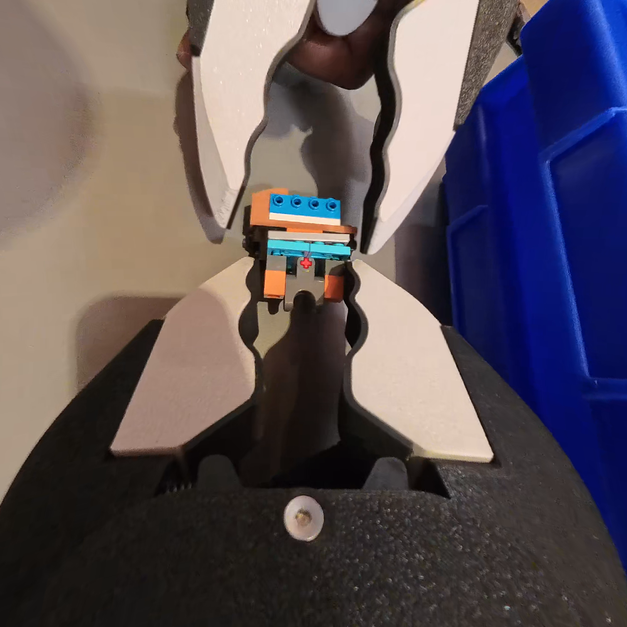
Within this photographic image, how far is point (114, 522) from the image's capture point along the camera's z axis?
51mm

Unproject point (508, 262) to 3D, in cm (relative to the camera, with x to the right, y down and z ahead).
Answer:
(7.5, -2.1, 13.0)

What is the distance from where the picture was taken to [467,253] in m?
0.148

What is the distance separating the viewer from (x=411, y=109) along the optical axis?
0.112 m

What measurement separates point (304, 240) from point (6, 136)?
5.28 inches

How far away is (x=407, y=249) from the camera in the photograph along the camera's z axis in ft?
0.609

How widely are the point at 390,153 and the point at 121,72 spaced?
5.60 inches

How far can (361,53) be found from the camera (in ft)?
0.457

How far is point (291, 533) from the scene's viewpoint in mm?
53

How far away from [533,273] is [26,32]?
0.243 metres

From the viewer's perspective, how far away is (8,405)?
0.380ft

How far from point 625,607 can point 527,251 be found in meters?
0.099

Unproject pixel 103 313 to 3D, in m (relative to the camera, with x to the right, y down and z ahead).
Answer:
(-0.083, -0.001, 0.131)

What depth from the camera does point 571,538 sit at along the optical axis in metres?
0.057

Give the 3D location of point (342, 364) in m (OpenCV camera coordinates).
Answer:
(0.014, 0.022, 0.159)

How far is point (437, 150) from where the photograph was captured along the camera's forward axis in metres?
0.119

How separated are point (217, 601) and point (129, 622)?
1.0cm
